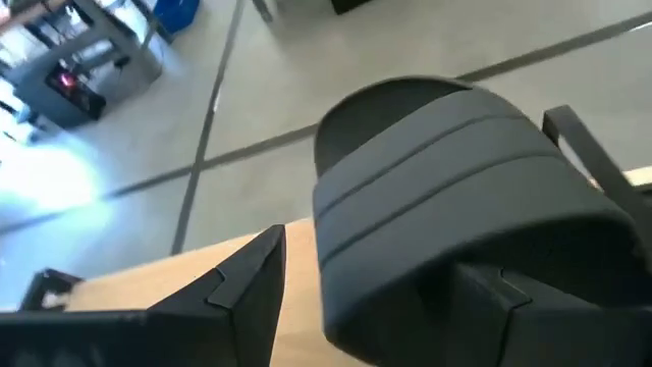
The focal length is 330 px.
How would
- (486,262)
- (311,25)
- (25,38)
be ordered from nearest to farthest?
(486,262) → (311,25) → (25,38)

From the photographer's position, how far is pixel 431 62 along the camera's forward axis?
5.664 feet

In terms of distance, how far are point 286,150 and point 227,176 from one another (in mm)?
378

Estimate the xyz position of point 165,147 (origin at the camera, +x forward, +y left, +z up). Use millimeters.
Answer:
(2310, 1107, 250)

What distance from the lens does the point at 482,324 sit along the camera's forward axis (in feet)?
0.224

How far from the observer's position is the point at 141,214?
2003 millimetres

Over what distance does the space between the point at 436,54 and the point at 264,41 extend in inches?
55.81

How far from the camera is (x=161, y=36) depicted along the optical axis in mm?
3360

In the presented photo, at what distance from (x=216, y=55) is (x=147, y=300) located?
2872mm

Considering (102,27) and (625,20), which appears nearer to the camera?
(625,20)

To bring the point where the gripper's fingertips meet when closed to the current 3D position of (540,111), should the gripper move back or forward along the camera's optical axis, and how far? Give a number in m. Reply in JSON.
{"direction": "forward", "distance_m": 1.221}

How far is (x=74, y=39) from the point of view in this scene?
2.809 meters

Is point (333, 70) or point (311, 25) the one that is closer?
point (333, 70)

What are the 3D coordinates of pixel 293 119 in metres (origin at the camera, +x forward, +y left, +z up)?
(1.926, 0.174, 0.367)

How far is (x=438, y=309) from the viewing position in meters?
0.087

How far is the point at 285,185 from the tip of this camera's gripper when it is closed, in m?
1.579

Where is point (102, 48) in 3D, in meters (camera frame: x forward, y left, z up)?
(3.028, 2.043, 1.242)

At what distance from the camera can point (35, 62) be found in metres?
2.798

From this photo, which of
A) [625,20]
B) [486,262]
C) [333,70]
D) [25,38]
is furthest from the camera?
[25,38]

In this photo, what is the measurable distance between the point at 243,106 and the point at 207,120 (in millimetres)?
296

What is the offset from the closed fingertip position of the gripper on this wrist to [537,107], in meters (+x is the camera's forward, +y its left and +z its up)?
(1.236, -0.863, 0.327)

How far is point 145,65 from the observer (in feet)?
9.932

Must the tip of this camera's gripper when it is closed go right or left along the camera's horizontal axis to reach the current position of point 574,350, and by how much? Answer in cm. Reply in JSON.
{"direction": "right", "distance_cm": 2.5}

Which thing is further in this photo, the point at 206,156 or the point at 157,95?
the point at 157,95

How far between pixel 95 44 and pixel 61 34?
0.272 metres

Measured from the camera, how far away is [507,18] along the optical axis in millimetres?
1669

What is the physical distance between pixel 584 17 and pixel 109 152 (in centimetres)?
311.2
